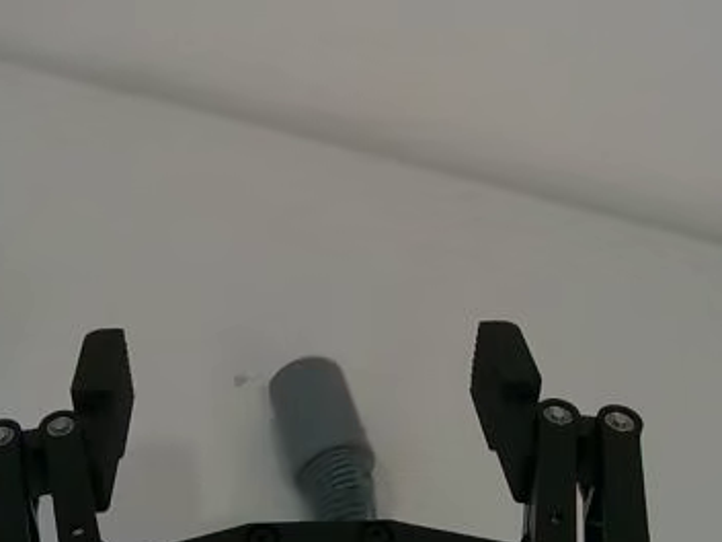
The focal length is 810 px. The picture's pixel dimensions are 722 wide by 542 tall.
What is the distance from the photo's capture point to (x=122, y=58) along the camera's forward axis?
0.46 metres

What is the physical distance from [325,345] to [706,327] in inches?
6.69

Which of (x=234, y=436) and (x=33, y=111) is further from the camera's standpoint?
(x=33, y=111)

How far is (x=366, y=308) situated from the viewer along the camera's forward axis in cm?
36.0

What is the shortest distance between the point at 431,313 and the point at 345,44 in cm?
15.3

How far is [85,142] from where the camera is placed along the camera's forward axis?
1.331 feet

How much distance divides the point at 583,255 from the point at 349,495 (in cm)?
20.4

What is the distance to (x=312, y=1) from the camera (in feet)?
1.34

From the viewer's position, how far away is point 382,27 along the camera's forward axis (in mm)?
409

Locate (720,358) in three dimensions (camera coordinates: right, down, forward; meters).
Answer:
(0.152, 0.037, 0.361)

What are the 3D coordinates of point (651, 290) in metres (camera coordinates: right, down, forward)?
(0.132, 0.009, 0.387)

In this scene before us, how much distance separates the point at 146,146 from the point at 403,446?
20.8 cm

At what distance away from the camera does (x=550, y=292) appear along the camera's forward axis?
38.0cm

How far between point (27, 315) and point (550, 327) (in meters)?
0.23

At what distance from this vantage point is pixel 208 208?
38.6 centimetres

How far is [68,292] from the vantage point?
1.101ft

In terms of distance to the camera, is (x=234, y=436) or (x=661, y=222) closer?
(x=234, y=436)

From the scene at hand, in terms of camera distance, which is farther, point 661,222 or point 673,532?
point 661,222

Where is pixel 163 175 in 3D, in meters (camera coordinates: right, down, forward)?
(-0.100, -0.048, 0.397)

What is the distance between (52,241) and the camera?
355 mm

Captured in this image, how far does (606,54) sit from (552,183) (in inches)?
2.91
